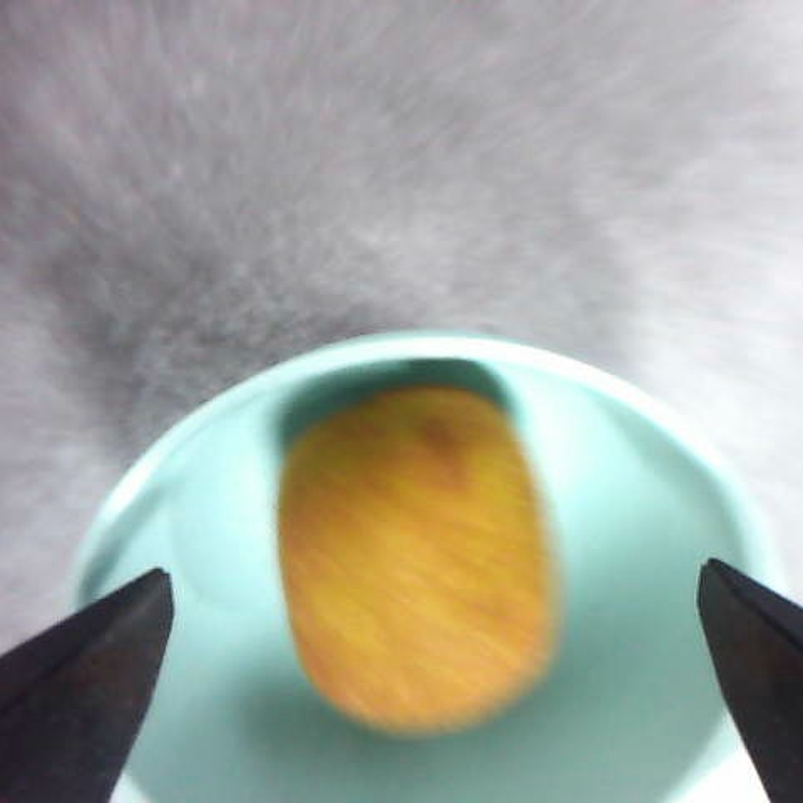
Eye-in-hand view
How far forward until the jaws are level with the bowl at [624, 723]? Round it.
Approx. 3 centimeters.
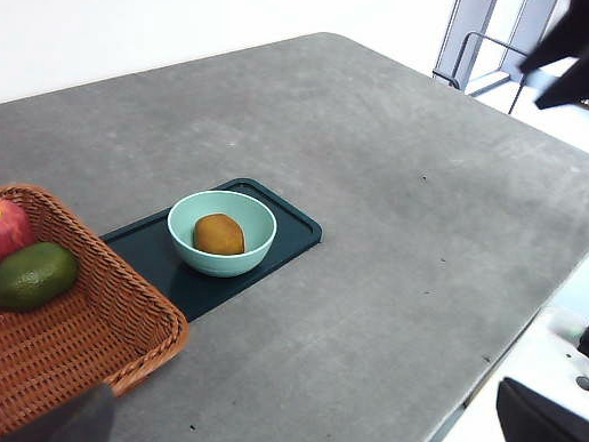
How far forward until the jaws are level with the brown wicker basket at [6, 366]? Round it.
Approx. 30 centimeters.
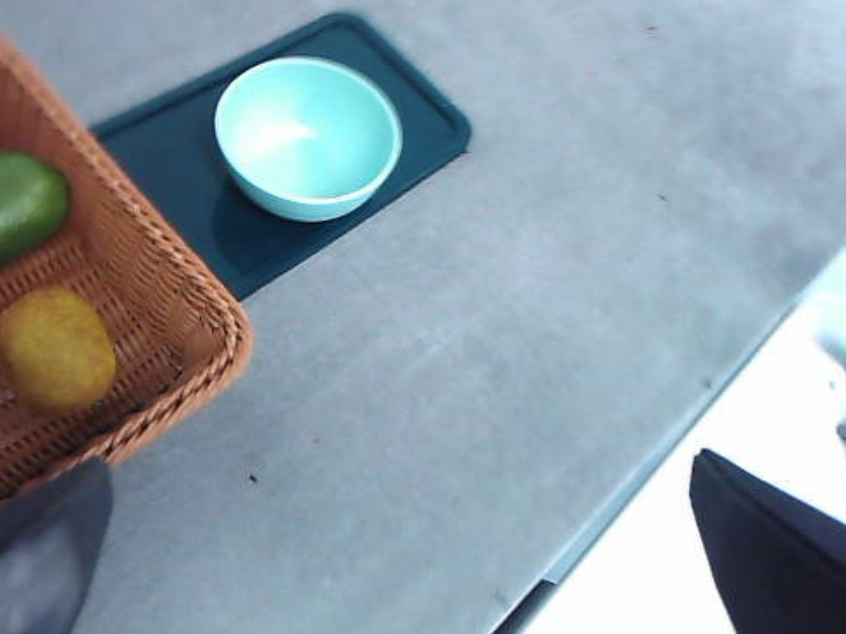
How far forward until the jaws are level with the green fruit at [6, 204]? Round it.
Approx. 32 centimeters.
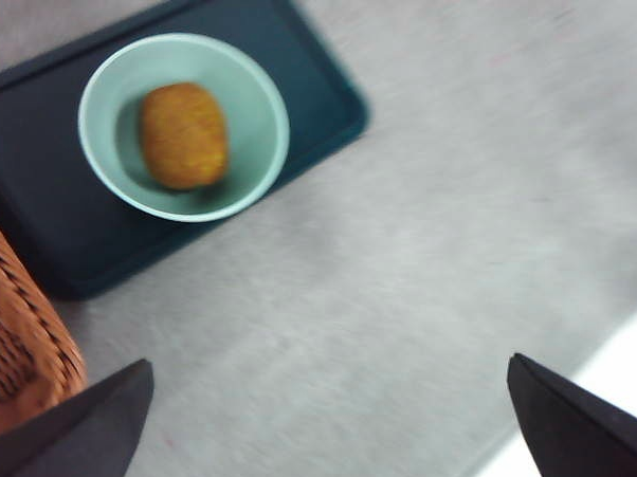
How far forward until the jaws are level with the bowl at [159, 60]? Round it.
Approx. 24 centimeters.
